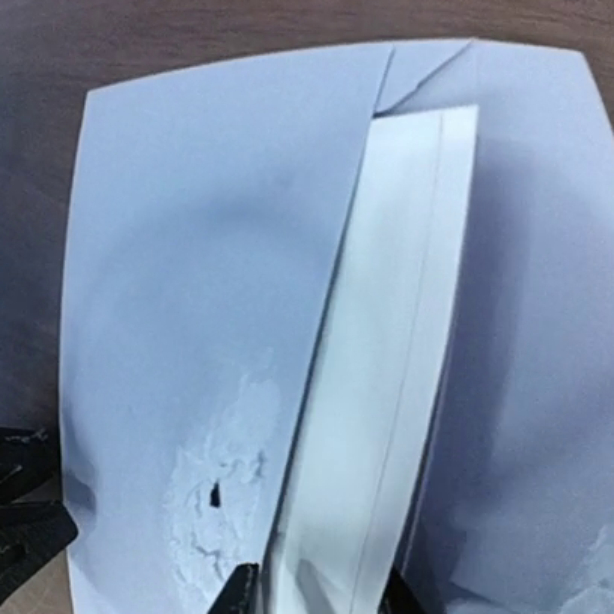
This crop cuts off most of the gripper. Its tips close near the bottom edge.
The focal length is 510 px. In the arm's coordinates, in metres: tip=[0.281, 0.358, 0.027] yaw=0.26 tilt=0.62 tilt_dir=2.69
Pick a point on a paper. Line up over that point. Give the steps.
Paper: at (360, 447)
Going straight down, the gripper lands at: (327, 577)
Error right in the image: about 0.006 m
Error up in the image: about 0.028 m
Image right, in the arm's axes = (cos(yaw), sin(yaw)) = (cos(0.26), sin(0.26)) = (0.966, 0.257)
Image up, in the arm's axes = (-sin(yaw), cos(yaw)) = (-0.257, 0.966)
Move = error right * image right + error up * image up = 0.006 * (0.966, 0.257) + 0.028 * (-0.257, 0.966) = (-0.001, 0.029) m
Goal = tip + move = (0.281, 0.358) + (-0.001, 0.029) = (0.280, 0.387) m
Length of the move = sqrt((-0.001)^2 + 0.029^2) = 0.029 m
Lined up to begin with (within 0.02 m)? 0.029 >= 0.02, so no
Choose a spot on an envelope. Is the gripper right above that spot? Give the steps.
Envelope: at (215, 173)
Going straight down, the gripper lands at: (327, 577)
Error right in the image: about -0.028 m
Error up in the image: about 0.087 m
Image right, in the arm's axes = (cos(yaw), sin(yaw)) = (cos(0.26), sin(0.26)) = (0.966, 0.257)
Image up, in the arm's axes = (-sin(yaw), cos(yaw)) = (-0.257, 0.966)
Move = error right * image right + error up * image up = -0.028 * (0.966, 0.257) + 0.087 * (-0.257, 0.966) = (-0.049, 0.077) m
Goal = tip + move = (0.281, 0.358) + (-0.049, 0.077) = (0.232, 0.435) m
Length of the move = sqrt((-0.049)^2 + 0.077^2) = 0.091 m
Lined up (within 0.02 m)? 0.091 >= 0.02, so no
